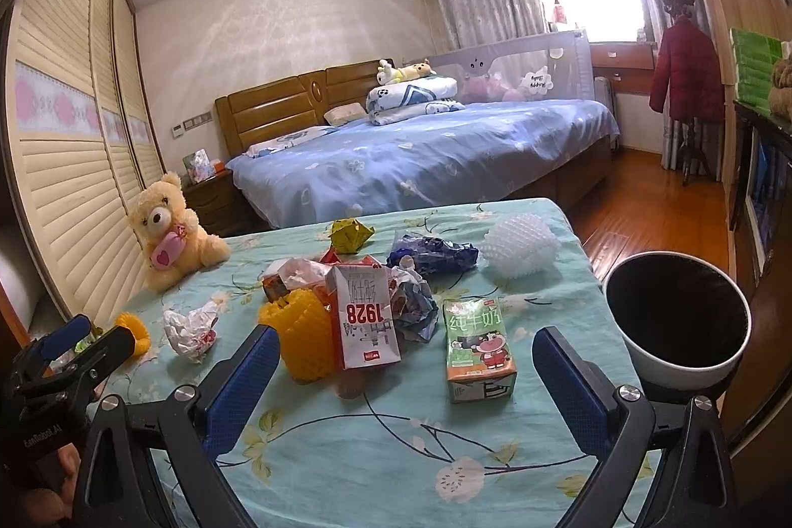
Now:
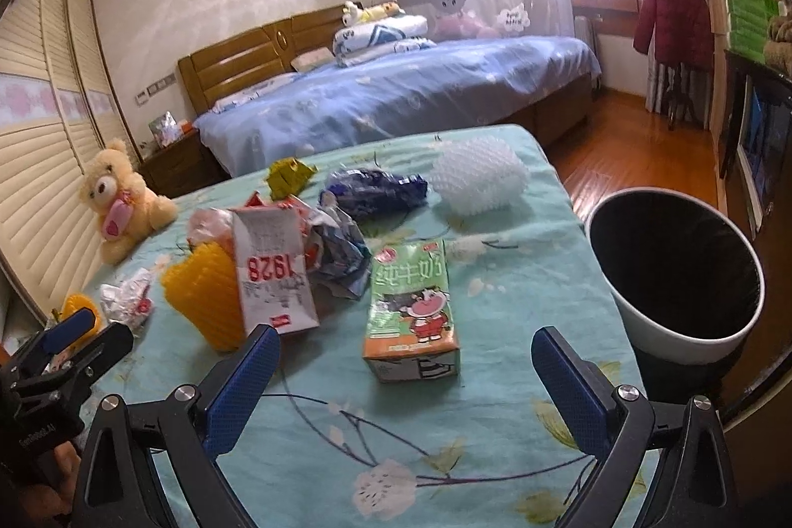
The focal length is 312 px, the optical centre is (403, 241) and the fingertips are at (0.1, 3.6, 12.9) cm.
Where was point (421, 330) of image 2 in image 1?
[488, 360]
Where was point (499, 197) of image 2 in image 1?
[536, 264]
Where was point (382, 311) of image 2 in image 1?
[457, 348]
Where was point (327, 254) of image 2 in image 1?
[405, 305]
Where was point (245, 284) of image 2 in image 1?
[344, 325]
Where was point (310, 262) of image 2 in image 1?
[396, 311]
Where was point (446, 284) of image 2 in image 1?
[504, 329]
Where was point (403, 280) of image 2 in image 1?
[471, 327]
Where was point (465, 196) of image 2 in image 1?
[511, 263]
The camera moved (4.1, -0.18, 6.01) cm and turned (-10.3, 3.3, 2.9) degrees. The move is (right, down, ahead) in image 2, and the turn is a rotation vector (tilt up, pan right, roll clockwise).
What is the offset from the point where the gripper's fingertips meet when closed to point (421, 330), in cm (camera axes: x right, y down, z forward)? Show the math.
Same point in image 1: (488, 360)
Lens distortion: too large to triangulate
Depth ≈ 14.7 cm
Right of the camera = (x − centre x) × depth ÷ focal length = (421 − 403) × 14.7 ÷ 312 = 0.8 cm
Down from the camera = (y − centre y) × depth ÷ focal length = (330 − 241) × 14.7 ÷ 312 = 4.2 cm
Offset = (right, down, depth) − fingertips = (0.8, 4.2, 14.7) − (0.1, 3.6, 12.9) = (0.7, 0.6, 1.8) cm
Between the fingers? no
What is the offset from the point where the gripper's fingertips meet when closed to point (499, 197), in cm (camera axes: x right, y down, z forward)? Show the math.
Same point in image 1: (536, 264)
Lens distortion: too large to triangulate
Depth ≈ 24.8 cm
Right of the camera ≈ 8.0 cm
Down from the camera ≈ -3.7 cm
Offset = (right, down, depth) − fingertips = (8.0, -3.7, 24.8) − (0.1, 3.6, 12.9) = (7.9, -7.3, 11.9) cm
Between the fingers? no
